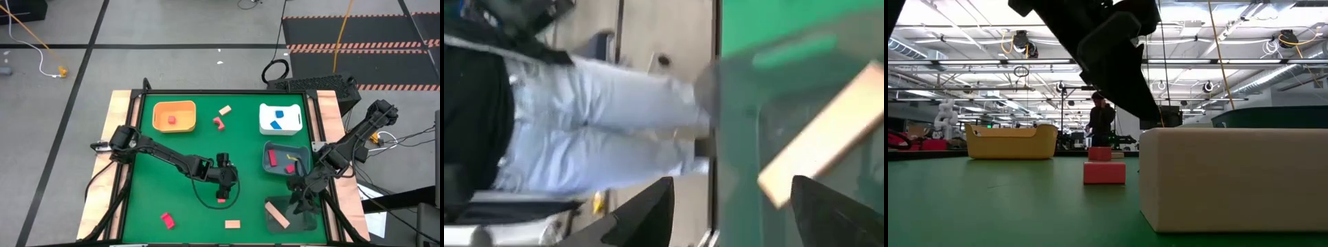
To line up with the bar at column 833, row 132, the gripper must shift right.
In the pointing direction, the distance still to close between the jaws and the bar at column 833, row 132 is 101mm.
